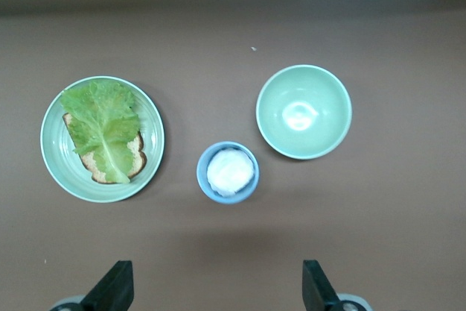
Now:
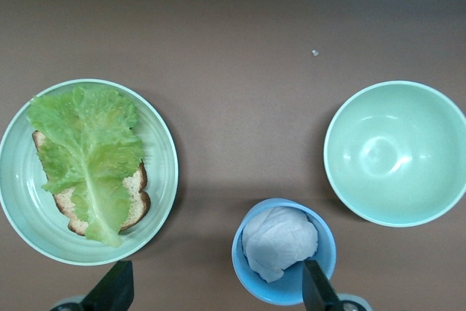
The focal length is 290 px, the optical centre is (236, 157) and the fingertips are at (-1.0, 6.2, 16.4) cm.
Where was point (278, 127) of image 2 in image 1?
[231, 101]
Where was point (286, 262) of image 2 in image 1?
[237, 187]
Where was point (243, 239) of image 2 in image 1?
[207, 173]
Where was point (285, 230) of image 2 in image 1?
[235, 166]
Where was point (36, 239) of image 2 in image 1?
[71, 187]
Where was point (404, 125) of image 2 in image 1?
[311, 94]
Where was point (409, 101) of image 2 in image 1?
[311, 77]
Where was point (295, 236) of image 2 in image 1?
[241, 169]
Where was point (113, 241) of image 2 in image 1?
[124, 180]
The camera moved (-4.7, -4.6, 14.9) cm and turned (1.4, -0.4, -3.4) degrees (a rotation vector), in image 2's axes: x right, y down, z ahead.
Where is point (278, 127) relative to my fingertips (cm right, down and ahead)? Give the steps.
In image 1: (231, 101)
Lens distortion: small
Without the rotation = (231, 101) rotated by (-1.4, 0.4, 3.4) degrees = (236, 108)
Disparity in x = 236 - 278 = -42 px
Pixels from centre = 236 - 236 = 0 px
Depth = (focal length * move right - pixels from centre * move ahead) / disparity = (290 * (-4.7) - 0 * 14.9) / (-42) = (-1363 - 0) / (-42) = -1363 / (-42) = 32.5 cm
Right of the camera = (x - centre x) * depth / focal length = (278 - 236) * 32.5 / 290 = 4.7 cm
Down from the camera = (y - centre y) * depth / focal length = (127 - 157) * 32.5 / 290 = -3.4 cm
Offset = (right, down, depth) - fingertips = (4.7, -3.4, 32.5) - (-1.0, 6.2, 16.4) = (5.7, -9.6, 16.1) cm
Between the fingers? no
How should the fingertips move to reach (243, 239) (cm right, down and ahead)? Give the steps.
In image 1: (207, 173)
Lens distortion: small
Without the rotation = (207, 173) rotated by (-1.4, 0.4, 3.4) degrees = (208, 178)
Disparity in y = 178 - 239 = -61 px
Pixels from centre = 178 - 157 = 21 px
Depth = (focal length * move down - pixels from centre * move ahead) / disparity = (290 * (-4.6) - 21 * 14.9) / (-61) = (-1334 - 312.9) / (-61) = -1646.9 / (-61) = 27.0 cm
Right of the camera = (x - centre x) * depth / focal length = (243 - 236) * 27.0 / 290 = 0.7 cm
Down from the camera = (y - centre y) * depth / focal length = (239 - 157) * 27.0 / 290 = 7.6 cm
Offset = (right, down, depth) - fingertips = (0.7, 7.6, 27.0) - (-1.0, 6.2, 16.4) = (1.7, 1.4, 10.6) cm
Between the fingers? no
